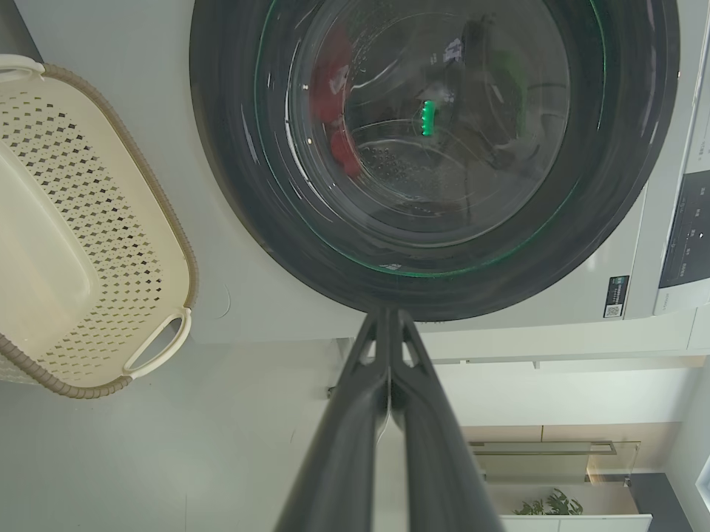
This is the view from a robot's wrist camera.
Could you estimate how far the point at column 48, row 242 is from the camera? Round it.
Roughly 0.45 metres from the viewpoint.
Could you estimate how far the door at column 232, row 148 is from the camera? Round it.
Roughly 0.41 metres from the viewpoint.
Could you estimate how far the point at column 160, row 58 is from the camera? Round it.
Roughly 0.41 metres from the viewpoint.
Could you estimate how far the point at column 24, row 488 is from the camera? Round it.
Roughly 0.39 metres from the viewpoint.
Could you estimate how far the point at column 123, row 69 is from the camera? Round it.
Roughly 0.43 metres from the viewpoint.
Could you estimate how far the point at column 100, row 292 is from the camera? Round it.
Roughly 0.49 metres from the viewpoint.
